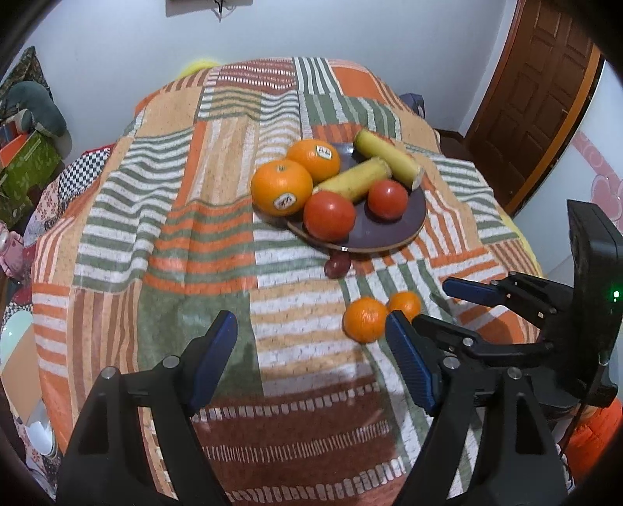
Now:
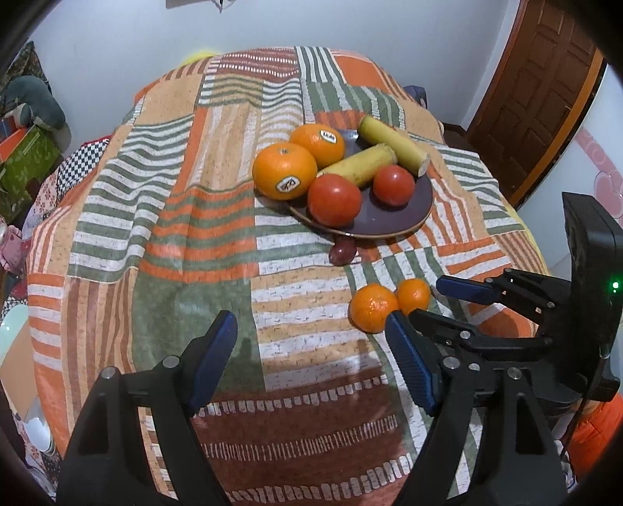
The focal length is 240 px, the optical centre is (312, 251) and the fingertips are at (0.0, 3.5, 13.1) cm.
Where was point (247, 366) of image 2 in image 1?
[248, 375]
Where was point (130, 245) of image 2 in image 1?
[133, 258]
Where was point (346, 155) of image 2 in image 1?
[342, 170]
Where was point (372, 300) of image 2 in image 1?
[364, 313]
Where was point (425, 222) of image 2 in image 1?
[418, 235]
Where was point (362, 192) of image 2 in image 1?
[357, 206]
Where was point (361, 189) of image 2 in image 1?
[355, 204]
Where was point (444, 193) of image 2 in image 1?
[437, 205]
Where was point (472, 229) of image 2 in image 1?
[465, 240]
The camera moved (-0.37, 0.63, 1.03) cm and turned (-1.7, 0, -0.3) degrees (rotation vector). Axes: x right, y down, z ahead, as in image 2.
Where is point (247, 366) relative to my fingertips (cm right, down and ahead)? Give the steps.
Match in image 1: (248, 375)
Lens distortion: too large to triangulate
Depth by eye ≈ 15.6 cm
Right of the camera ≈ -4.7 cm
Down from the camera ≈ 8.5 cm
From the fingertips = (right, down, depth) − fingertips = (-4.7, 8.5, 15.6) − (0.0, 3.5, 13.1) = (-4.7, 5.0, 2.5) cm
Between the fingers? no
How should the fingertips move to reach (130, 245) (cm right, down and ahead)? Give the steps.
Match in image 1: (133, 258)
Lens distortion: too large to triangulate
Depth by eye ≈ 17.9 cm
Right of the camera ≈ -17.3 cm
Down from the camera ≈ -0.6 cm
From the fingertips = (right, down, depth) − fingertips = (-17.3, -0.6, 17.9) − (0.0, 3.5, 13.1) = (-17.3, -4.1, 4.8) cm
Between the fingers? no
